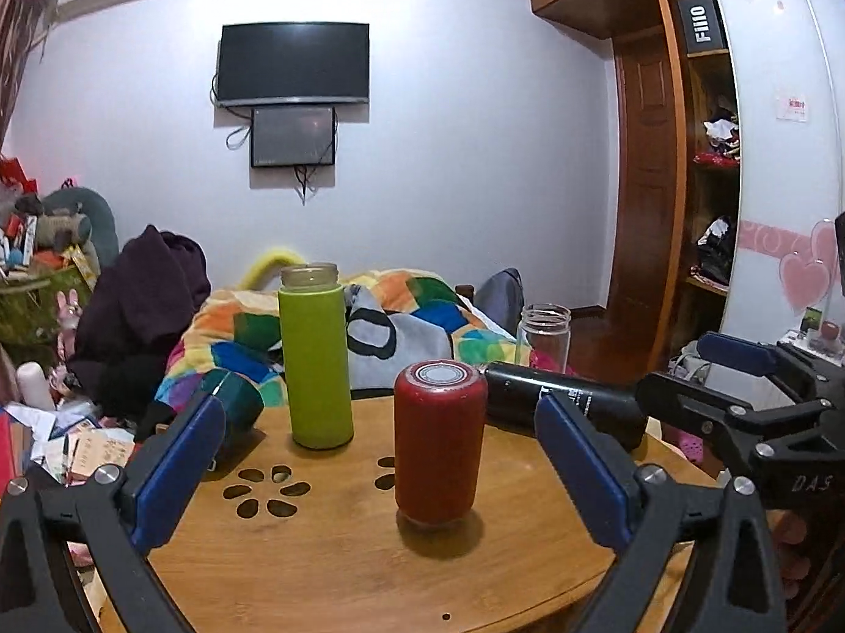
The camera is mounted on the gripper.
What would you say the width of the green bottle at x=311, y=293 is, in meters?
0.060

